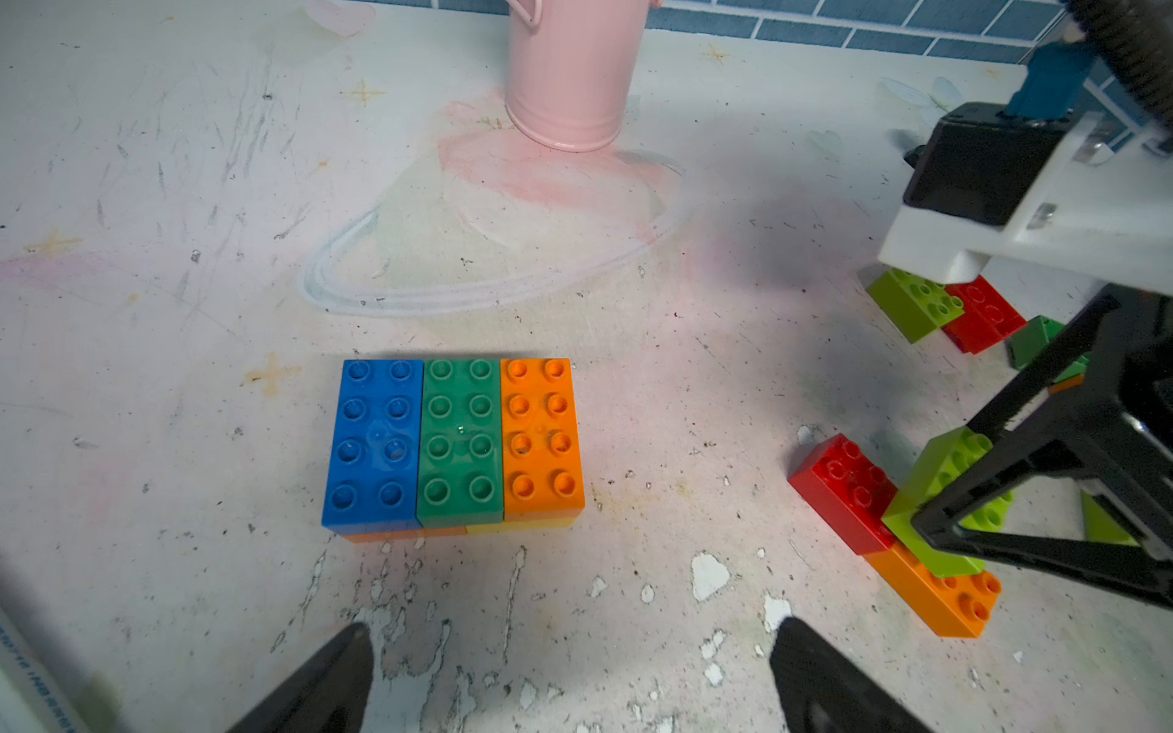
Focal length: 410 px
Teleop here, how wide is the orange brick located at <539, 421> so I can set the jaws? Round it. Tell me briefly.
roughly 3 cm

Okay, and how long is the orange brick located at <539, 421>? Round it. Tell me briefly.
Probably 6 cm.

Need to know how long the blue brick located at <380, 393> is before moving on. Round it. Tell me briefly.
Around 7 cm, longest side.

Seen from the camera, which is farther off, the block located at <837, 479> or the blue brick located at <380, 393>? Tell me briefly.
The block.

